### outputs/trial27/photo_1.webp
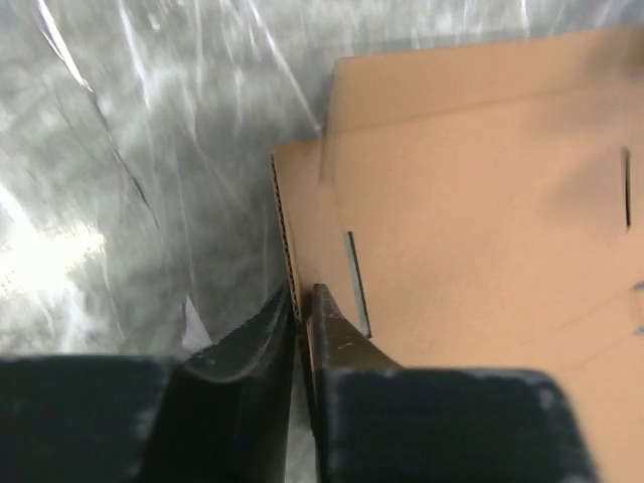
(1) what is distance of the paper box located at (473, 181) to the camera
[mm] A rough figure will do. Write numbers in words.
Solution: one hundred ninety-seven millimetres
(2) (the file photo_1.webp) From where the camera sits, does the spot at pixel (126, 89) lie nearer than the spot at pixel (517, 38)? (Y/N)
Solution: Y
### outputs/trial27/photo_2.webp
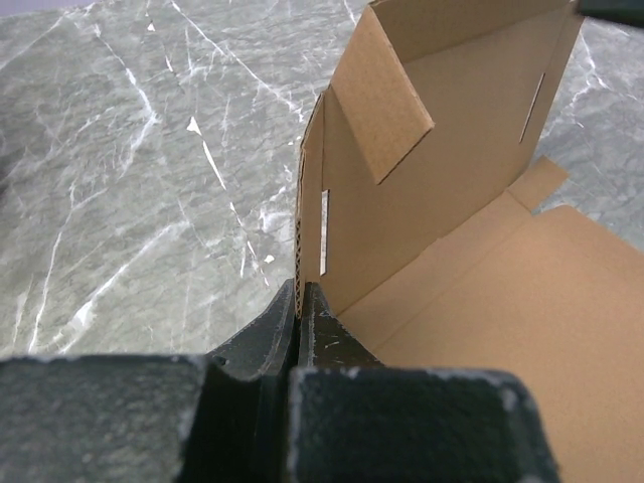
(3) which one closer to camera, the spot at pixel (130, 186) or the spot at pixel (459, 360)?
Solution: the spot at pixel (459, 360)
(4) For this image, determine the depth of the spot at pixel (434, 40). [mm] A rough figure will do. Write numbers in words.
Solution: one hundred fifty-three millimetres
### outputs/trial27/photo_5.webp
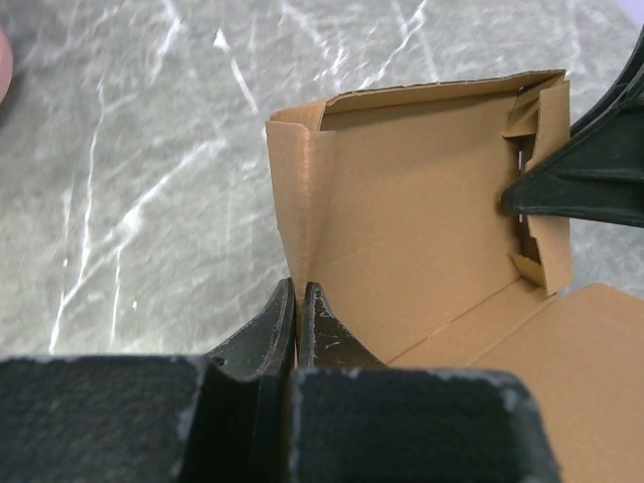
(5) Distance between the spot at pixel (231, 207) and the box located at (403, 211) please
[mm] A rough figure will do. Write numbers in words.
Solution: one hundred forty-three millimetres
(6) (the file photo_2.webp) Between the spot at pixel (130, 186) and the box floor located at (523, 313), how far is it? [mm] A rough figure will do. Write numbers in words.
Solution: three hundred millimetres
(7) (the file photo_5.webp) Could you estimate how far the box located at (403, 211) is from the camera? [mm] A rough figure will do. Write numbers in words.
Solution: one hundred eighty-two millimetres
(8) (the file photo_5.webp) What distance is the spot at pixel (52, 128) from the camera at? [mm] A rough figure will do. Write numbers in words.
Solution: two hundred seventy-four millimetres
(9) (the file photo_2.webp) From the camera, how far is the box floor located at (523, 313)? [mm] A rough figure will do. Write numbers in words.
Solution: two hundred fifty-three millimetres
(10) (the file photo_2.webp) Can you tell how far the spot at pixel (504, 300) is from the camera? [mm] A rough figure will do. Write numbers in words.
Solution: two hundred fifty-seven millimetres
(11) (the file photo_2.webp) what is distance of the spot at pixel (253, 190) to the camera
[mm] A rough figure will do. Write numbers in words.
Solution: three hundred ten millimetres
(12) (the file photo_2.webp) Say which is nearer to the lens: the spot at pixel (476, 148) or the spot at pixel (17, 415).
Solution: the spot at pixel (17, 415)
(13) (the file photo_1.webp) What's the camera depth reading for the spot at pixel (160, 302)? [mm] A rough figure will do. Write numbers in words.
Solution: one hundred forty-three millimetres
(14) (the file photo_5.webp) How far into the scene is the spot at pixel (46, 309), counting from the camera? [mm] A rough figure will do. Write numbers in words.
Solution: two hundred twenty-six millimetres
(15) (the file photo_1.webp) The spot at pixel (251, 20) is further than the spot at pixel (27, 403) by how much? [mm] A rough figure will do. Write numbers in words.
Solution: one hundred seventeen millimetres
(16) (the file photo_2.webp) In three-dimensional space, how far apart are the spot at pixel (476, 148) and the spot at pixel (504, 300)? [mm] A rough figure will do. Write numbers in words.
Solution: one hundred millimetres
